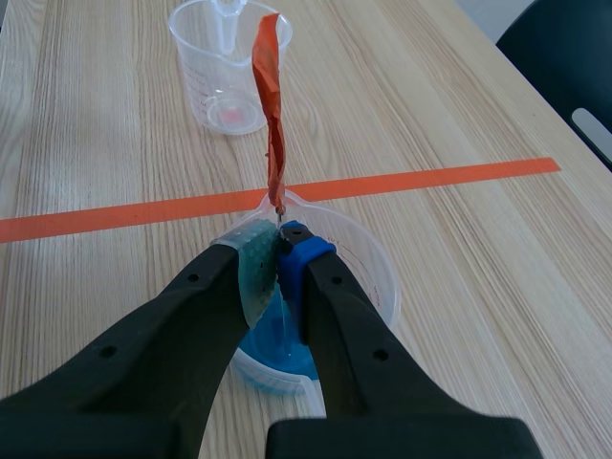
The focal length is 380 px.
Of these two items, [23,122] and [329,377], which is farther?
[23,122]

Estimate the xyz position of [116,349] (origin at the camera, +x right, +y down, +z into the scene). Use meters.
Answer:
(-0.037, 0.023, 0.070)

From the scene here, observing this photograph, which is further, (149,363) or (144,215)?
(144,215)

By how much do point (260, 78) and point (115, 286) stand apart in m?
0.199

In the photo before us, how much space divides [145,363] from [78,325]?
0.207m

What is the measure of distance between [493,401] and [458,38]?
0.477 meters

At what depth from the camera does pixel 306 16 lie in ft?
1.618

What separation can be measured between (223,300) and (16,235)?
24.5 cm

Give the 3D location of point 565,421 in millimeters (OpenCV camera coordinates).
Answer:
(171, 131, 249)

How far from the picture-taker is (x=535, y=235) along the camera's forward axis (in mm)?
339

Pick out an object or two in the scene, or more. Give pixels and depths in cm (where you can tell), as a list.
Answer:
- beaker (368, 277)
- ribbon (273, 105): 12.1 cm

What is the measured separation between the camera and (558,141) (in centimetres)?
42.5

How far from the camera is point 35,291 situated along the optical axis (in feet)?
0.796

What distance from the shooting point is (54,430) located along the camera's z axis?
46mm

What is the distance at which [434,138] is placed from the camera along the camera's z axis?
15.53 inches

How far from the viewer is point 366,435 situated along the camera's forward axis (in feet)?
0.151

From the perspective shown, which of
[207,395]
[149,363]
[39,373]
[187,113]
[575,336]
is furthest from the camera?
[187,113]

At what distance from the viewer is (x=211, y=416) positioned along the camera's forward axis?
22.1cm
